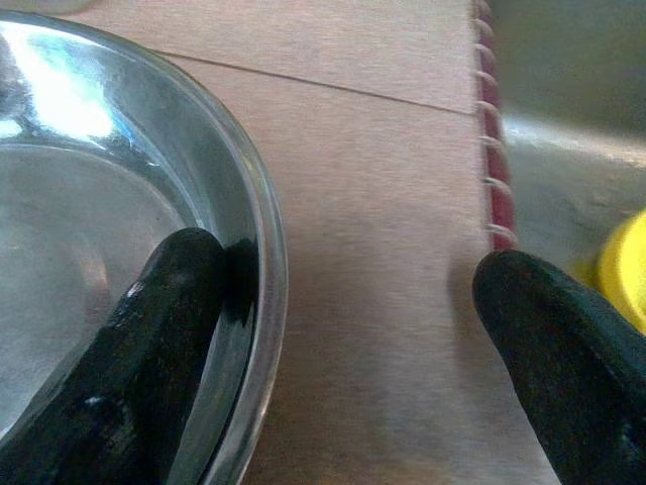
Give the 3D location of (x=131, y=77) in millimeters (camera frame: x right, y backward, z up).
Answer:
(-55, -115, 47)

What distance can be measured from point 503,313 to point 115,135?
12.0 cm

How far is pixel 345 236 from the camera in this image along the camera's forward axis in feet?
0.407

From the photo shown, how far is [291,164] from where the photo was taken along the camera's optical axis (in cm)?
13.7

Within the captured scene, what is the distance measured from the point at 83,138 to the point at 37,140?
0.016m

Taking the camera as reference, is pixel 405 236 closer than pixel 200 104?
No

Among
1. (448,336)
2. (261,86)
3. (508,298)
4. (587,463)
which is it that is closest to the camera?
(587,463)

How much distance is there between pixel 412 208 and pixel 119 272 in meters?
0.090

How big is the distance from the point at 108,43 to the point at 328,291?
0.093 meters

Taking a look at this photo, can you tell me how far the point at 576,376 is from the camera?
64 mm

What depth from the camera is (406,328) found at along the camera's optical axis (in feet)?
0.362

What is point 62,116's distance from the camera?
4.98 inches

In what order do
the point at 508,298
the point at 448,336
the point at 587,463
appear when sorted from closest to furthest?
the point at 587,463, the point at 508,298, the point at 448,336

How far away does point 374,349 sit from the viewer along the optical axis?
0.107 m

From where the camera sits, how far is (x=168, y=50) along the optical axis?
0.159 m

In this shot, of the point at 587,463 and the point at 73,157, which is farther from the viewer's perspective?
the point at 73,157

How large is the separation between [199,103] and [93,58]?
0.132 feet

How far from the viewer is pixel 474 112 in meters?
0.159

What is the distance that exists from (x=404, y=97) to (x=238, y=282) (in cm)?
10.5

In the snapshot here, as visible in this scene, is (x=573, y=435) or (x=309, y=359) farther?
(x=309, y=359)

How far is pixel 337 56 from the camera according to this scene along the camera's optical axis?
166 millimetres

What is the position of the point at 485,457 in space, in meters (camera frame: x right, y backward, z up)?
(0.037, -0.095, -0.050)

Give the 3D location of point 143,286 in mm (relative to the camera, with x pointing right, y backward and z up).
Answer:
(-32, -72, -8)
